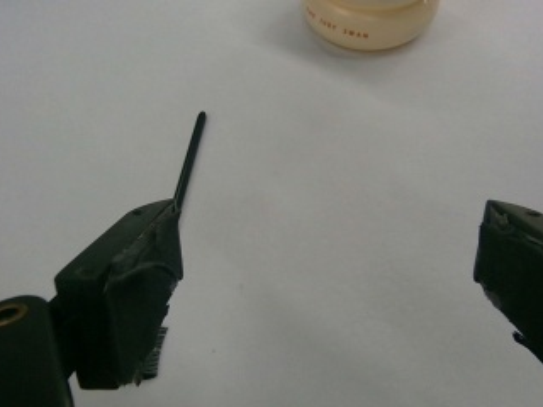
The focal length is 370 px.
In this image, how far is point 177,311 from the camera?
192 millimetres

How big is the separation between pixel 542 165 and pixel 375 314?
0.139 meters

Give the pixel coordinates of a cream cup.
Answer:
(370, 22)

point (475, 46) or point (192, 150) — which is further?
point (475, 46)

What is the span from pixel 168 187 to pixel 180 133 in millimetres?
42

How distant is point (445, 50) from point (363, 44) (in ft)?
0.208

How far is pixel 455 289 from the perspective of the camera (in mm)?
182

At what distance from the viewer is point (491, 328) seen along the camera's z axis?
17.1cm

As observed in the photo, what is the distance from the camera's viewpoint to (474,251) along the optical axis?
190 millimetres

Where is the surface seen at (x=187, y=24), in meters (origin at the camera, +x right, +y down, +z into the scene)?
(-0.068, -0.145, 0.302)

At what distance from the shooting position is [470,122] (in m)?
0.231

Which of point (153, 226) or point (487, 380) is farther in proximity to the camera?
point (487, 380)

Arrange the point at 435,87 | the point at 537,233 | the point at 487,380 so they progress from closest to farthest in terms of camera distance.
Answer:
the point at 537,233, the point at 487,380, the point at 435,87

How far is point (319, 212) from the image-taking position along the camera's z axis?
210mm

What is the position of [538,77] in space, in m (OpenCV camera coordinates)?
(0.186, -0.088, 0.244)

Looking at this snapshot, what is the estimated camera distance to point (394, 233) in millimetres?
200

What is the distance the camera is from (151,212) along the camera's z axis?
9.1 cm

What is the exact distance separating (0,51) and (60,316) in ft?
1.077

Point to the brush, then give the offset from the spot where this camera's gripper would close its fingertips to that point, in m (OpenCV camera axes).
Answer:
(187, 165), offset (-0.067, -0.032, 0.122)
